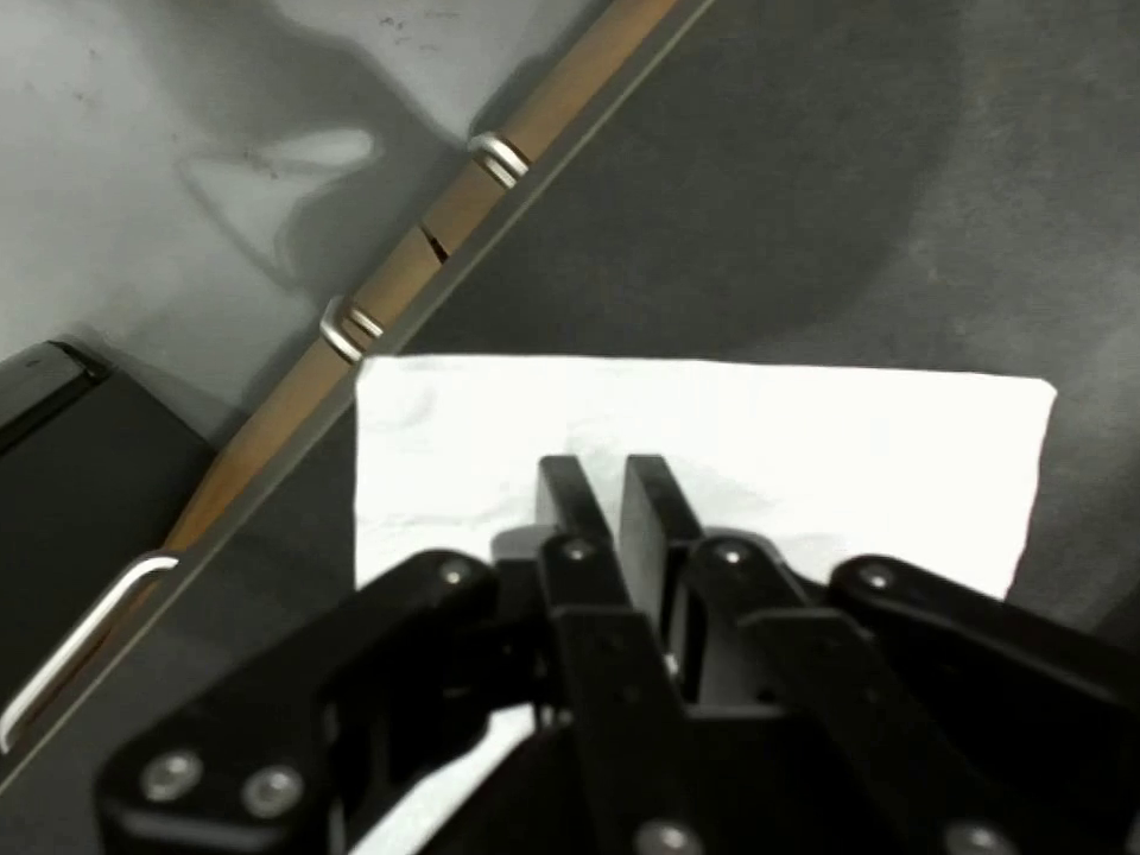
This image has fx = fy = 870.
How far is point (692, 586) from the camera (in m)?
0.128
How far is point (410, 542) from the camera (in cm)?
18.9
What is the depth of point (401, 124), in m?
0.975
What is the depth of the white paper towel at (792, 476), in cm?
19.4
